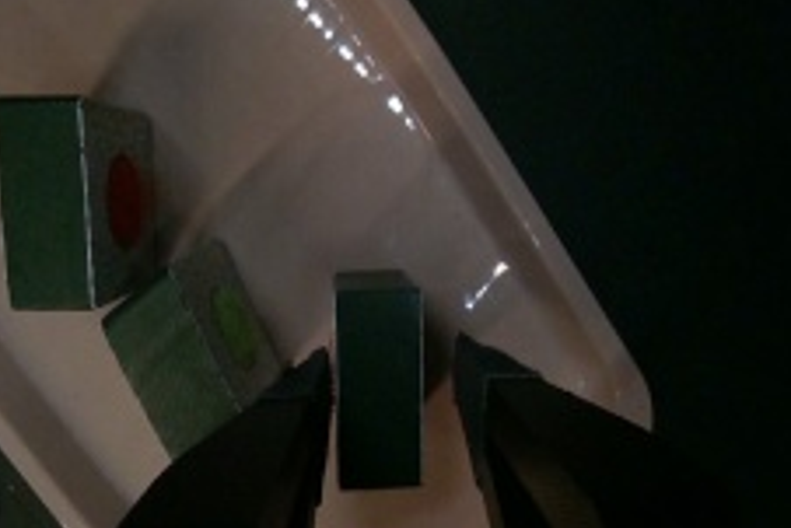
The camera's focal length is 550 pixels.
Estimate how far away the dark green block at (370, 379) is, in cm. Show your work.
Actual span ~ 2.0 cm
Edges: (337, 379), (421, 379)
Span in pixels = 421 - 337 = 84 px
Distance from the camera = focal length * actual span / span in pixels = 550 * 2.0 / 84 = 13.1 cm
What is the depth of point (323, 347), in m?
0.17
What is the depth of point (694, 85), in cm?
16.0
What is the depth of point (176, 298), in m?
0.13
